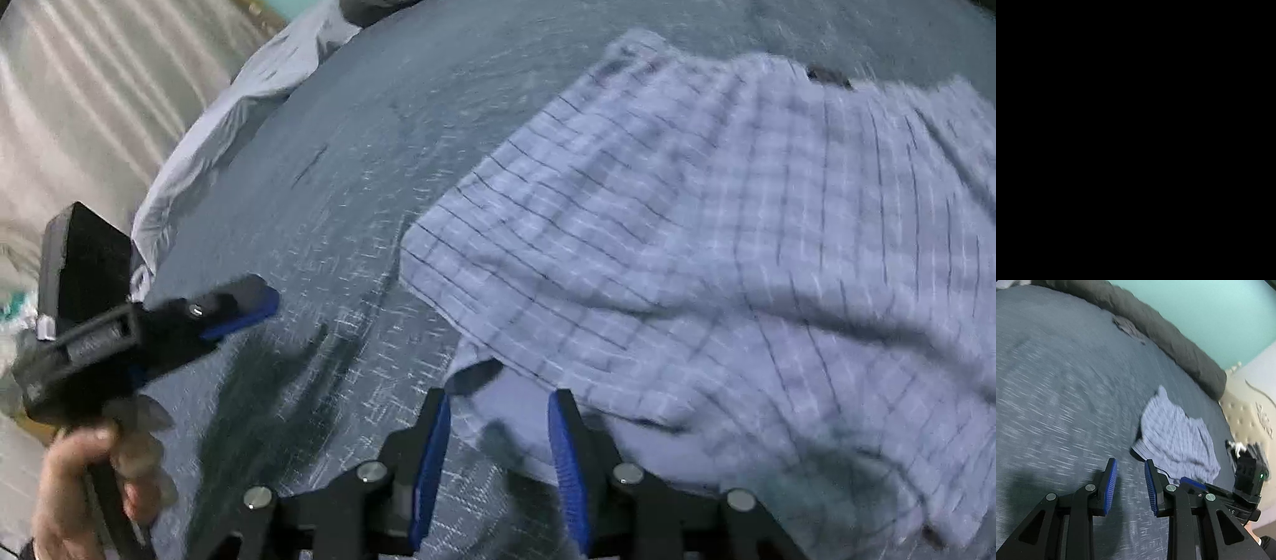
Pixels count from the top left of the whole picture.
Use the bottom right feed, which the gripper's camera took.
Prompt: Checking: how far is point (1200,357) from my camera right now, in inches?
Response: I'd estimate 34.0 in.

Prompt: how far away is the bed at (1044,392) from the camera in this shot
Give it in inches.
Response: 5.3 in, roughly.

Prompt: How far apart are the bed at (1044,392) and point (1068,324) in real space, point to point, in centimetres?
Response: Looks like 24.6 cm.

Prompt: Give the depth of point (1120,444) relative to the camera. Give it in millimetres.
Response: The depth is 187 mm.

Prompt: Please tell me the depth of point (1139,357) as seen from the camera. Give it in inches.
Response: I'd say 16.7 in.

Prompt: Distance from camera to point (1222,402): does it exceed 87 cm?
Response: Yep.

